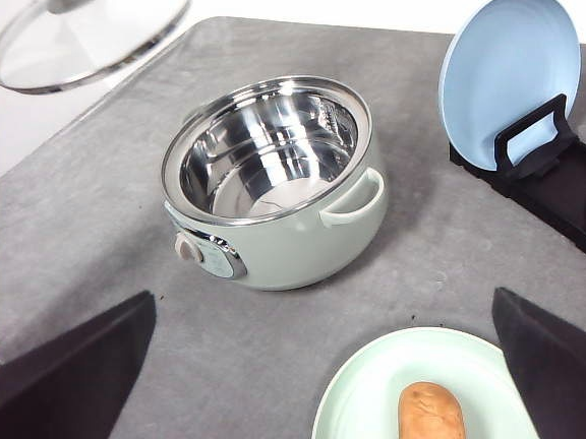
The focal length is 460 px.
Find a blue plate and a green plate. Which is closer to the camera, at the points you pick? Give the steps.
Blue plate: at (513, 58), depth: about 53.6 cm
Green plate: at (359, 400), depth: about 41.6 cm
Comparison: 41.6 < 53.6
Answer: green plate
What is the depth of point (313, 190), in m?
0.603
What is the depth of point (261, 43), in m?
0.949
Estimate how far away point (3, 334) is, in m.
0.571
